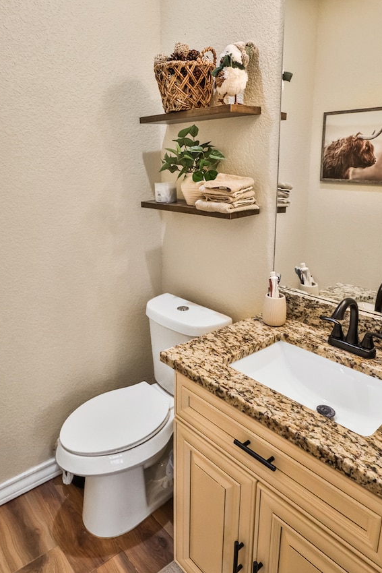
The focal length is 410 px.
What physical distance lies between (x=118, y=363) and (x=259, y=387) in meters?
1.12

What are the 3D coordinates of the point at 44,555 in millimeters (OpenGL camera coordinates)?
(-572, -1048, -1573)

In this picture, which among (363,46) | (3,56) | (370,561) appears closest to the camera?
(370,561)

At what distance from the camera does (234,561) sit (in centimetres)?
116

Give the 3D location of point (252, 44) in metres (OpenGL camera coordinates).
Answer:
(0.22, 0.84, -1.42)

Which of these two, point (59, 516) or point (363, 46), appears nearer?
point (363, 46)

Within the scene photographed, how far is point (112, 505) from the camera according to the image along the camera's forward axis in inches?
64.6

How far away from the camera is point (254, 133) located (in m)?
1.51

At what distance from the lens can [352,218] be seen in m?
1.32

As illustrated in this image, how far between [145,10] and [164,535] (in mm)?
2222

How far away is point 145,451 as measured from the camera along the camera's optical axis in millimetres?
1531

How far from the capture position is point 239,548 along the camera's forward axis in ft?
3.73

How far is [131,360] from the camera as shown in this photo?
83.1 inches

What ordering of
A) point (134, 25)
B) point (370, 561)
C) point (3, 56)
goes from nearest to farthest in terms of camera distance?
point (370, 561), point (3, 56), point (134, 25)

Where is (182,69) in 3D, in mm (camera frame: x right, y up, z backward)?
(-31, 769, -1449)

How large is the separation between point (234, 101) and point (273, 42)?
8.8 inches

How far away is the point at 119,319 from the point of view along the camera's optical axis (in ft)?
6.59

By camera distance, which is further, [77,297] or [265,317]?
[77,297]

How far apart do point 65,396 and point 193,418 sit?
0.89 m

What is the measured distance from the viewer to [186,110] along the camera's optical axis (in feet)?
5.03

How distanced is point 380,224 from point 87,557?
63.7 inches

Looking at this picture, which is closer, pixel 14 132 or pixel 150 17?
pixel 14 132

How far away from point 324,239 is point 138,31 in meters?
1.21
